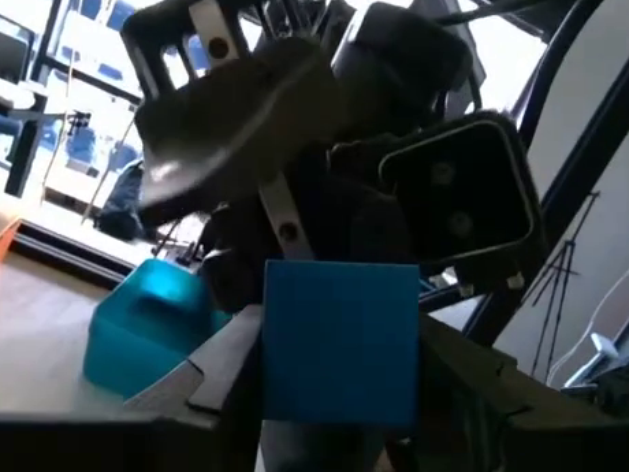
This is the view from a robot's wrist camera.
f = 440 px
Prompt: Depth of pixel (590,216) from the viewer?
A. 5.1 feet
B. 19.5 feet
C. 2.6 feet
D. 10.0 feet
Response: D

Prompt: Find the distance between pixel (82,138) and the camera.
A. 9.2 feet
B. 14.3 feet
Response: A

Prompt: Estimate the distance from the camera to pixel (51,197).
A. 2.8 feet
B. 1.6 feet
C. 8.7 feet
D. 5.0 feet
Response: C

Prompt: How far does pixel (568,281) lie from the point of view of this shot?
A. 10.2 feet
B. 16.7 feet
Response: A

Prompt: What depth would a depth sensor at the camera report for pixel (471,63)?
A. 0.7 feet
B. 1.2 feet
Response: A

Prompt: Which is nearest the camera out of pixel (363,367) and pixel (580,267)?
A. pixel (580,267)
B. pixel (363,367)
Response: B

Prompt: Calculate the distance from pixel (363,367) to pixel (82,138).
A. 31.4 feet
B. 18.2 feet
C. 10.5 feet
D. 6.1 feet
Response: C

Prompt: How far is pixel (568,281) located from pixel (580,267)?
A. 0.2 feet
B. 0.4 feet
C. 0.7 feet
Response: B

